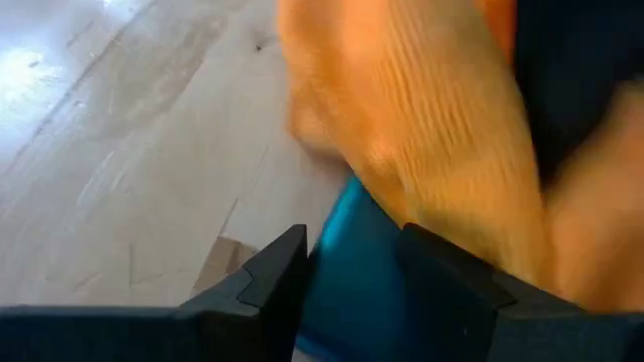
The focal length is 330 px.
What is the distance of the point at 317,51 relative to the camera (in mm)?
106

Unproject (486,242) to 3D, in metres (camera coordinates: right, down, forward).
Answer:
(0.046, 0.017, 0.093)

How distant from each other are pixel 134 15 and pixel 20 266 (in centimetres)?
9.8

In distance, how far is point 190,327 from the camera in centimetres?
3.5

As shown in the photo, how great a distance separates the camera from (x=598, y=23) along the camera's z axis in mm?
88

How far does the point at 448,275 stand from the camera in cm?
7.4

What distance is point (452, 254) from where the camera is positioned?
8.1 cm

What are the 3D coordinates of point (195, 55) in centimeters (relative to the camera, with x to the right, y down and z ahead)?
(-4.9, -4.9, 12.3)

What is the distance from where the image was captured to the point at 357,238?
3.91 inches

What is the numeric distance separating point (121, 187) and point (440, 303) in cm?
9.9

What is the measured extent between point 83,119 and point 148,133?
2.4cm

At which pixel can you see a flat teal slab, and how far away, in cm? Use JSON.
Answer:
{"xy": [351, 272], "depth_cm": 9.5}

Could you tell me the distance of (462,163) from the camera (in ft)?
0.306

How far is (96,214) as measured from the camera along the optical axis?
0.099m

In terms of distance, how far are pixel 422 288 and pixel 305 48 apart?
0.269 ft

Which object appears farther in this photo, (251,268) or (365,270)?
(365,270)

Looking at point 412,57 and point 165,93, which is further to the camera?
point 165,93

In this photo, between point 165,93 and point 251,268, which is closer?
point 251,268
